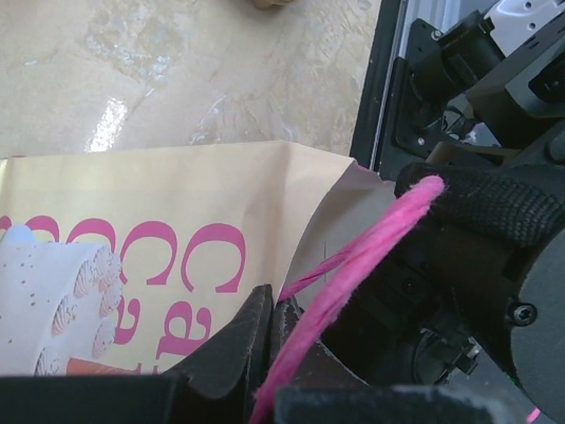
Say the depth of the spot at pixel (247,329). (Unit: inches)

Close to 4.0 in.

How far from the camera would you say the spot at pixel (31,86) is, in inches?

14.3 in, roughly.

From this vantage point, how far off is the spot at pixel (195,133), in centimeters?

41.6 cm, roughly.

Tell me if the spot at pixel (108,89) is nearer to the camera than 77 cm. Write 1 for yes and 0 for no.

1

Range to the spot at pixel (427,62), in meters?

Its depth is about 0.516 m.

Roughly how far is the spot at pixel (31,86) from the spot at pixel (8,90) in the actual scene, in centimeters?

Around 1.7 cm, point to point.

